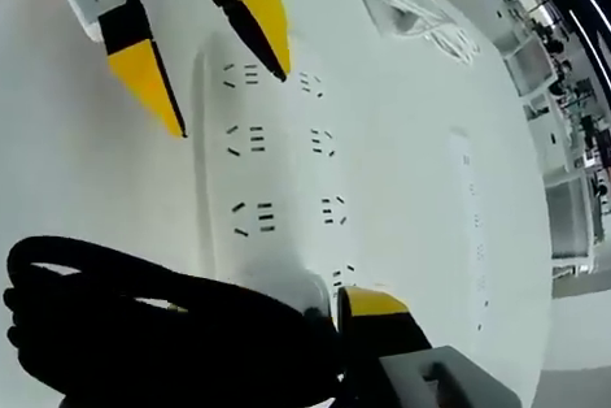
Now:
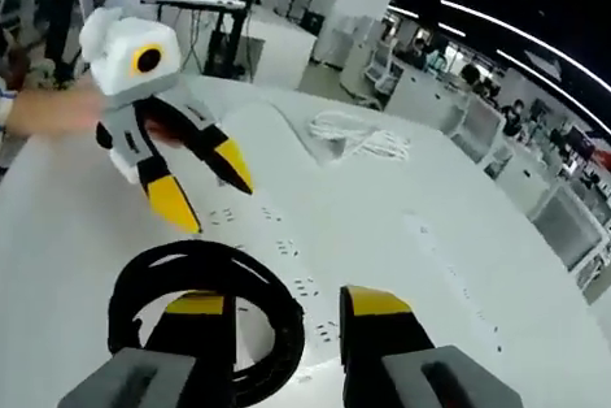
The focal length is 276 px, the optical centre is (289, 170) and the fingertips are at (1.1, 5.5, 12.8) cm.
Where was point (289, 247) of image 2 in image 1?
[325, 142]
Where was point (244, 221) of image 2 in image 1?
[272, 89]
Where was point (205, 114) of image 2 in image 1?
out of view
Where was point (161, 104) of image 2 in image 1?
out of view
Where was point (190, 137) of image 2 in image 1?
out of view
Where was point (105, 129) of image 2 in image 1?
out of view
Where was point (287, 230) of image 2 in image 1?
[327, 114]
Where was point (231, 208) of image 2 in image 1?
[257, 66]
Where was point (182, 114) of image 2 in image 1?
out of view
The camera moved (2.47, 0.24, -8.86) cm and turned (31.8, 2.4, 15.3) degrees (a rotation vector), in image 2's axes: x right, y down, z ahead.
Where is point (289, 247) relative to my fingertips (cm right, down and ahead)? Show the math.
Same point in image 1: (325, 142)
Lens distortion: small
Without the rotation = (325, 142) rotated by (-31.8, -2.4, -15.3) degrees = (329, 294)
Disparity in y = 294 - 247 = 47 px
Pixels from centre = 294 - 170 = 124 px
Depth = (focal length * move down - pixels from centre * move ahead) / disparity = (276 * 0.24 - 124 * (-8.86)) / 47 = (66.24 - (-1098.64)) / 47 = 1164.88 / 47 = 24.8 cm
Right of the camera ~ 0.0 cm
Down from the camera ~ 7.1 cm
From the fingertips = (right, down, depth) - fingertips = (0.0, 7.1, 24.8) - (1.1, 5.5, 12.8) = (-1.1, 1.6, 12.0) cm
Between the fingers? no
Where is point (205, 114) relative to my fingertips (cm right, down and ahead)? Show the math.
Same point in image 1: out of view, so can't triangulate
Depth by eye ~ 24.2 cm
Right of the camera ~ -7.7 cm
Down from the camera ~ -5.1 cm
From the fingertips = (right, down, depth) - fingertips = (-7.7, -5.1, 24.2) - (1.1, 5.5, 12.8) = (-8.8, -10.6, 11.4) cm
Between the fingers? no
